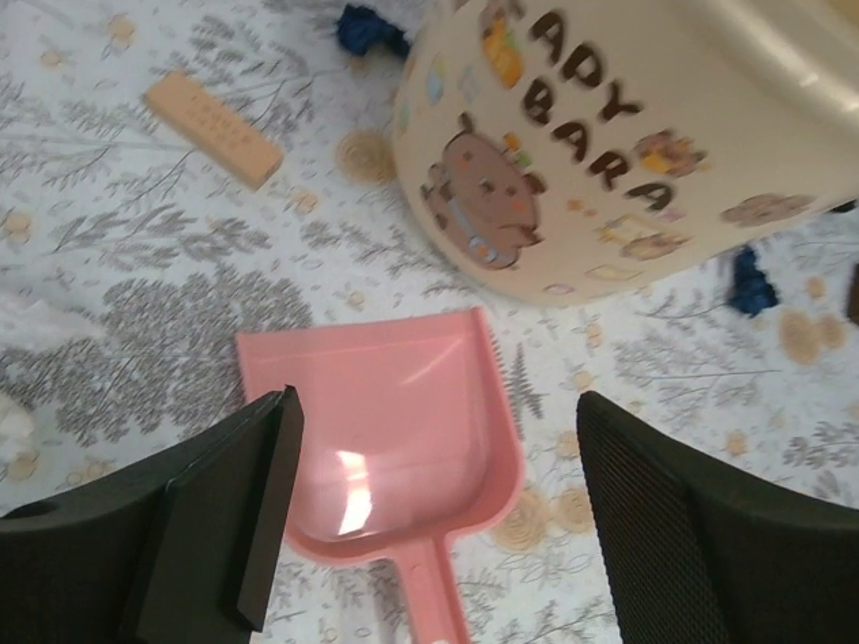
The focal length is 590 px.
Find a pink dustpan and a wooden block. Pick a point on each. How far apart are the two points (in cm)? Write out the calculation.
Pink dustpan: pixel (410, 449), depth ~ 33.0 cm
Wooden block: pixel (179, 100), depth ~ 32.3 cm
Gap in the image plane ~ 23.4 cm
Depth gap = 33.0 - 32.3 = 0.7 cm
Distance = sqrt(gap in the image plane**2 + depth gap**2) = sqrt(23.4**2 + 0.7**2) = 23.4 cm
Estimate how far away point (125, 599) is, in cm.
6.9
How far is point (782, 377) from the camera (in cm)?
44.9
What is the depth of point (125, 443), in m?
0.283
